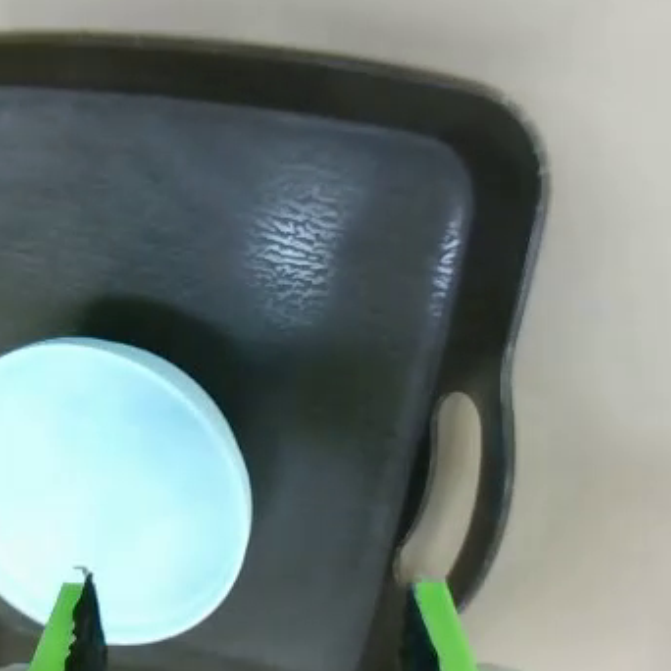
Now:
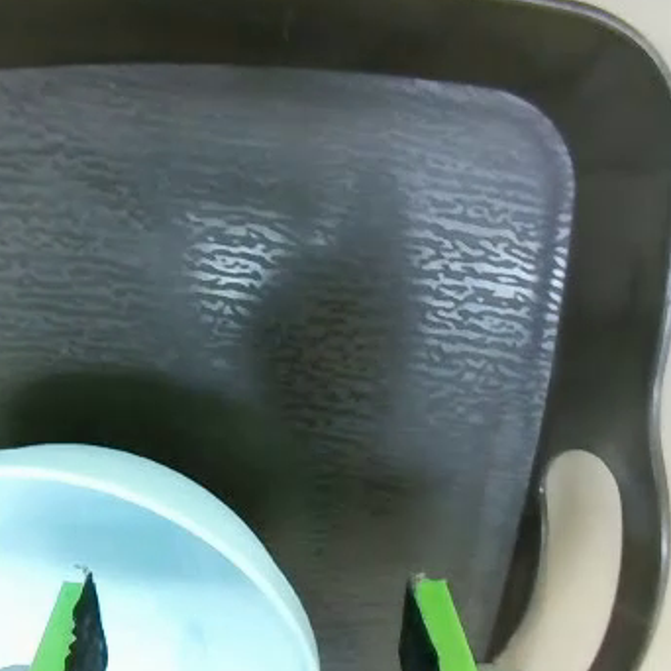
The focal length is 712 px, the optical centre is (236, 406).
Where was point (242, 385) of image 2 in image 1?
[233, 319]
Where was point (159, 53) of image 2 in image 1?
[199, 91]
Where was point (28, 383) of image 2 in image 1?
[88, 303]
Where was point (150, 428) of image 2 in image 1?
[168, 343]
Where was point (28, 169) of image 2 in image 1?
[103, 158]
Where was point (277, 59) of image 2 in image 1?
[276, 103]
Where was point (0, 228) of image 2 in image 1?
[80, 196]
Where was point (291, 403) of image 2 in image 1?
[265, 335]
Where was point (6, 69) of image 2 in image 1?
[94, 88]
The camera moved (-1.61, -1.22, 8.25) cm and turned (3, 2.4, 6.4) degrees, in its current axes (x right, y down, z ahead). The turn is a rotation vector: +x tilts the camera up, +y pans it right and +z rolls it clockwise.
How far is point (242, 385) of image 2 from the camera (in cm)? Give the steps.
In image 1: (233, 319)
Lens distortion: small
With the camera's turn undone = (233, 319) rotated by (-3, -2.4, -6.4) degrees = (196, 359)
Disparity in x = 196 - 242 = -46 px
Pixels from centre = 196 - 236 = -40 px
Depth = (focal length * move right - pixels from centre * move ahead) / disparity = (712 * (-1.61) - (-40) * 8.25) / (-46) = (-1146.32 - (-330)) / (-46) = -816.32 / (-46) = 17.7 cm
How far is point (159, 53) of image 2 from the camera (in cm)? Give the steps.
In image 1: (199, 91)
Lens distortion: too large to triangulate
Depth by eye ≈ 15.0 cm
